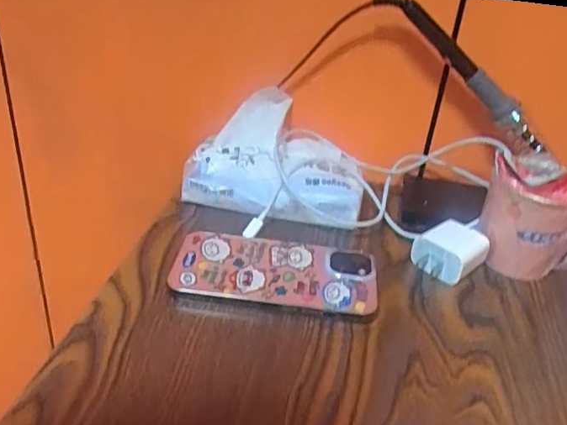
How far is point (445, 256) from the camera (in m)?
0.41
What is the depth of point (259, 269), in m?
0.40
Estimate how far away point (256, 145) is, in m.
0.45
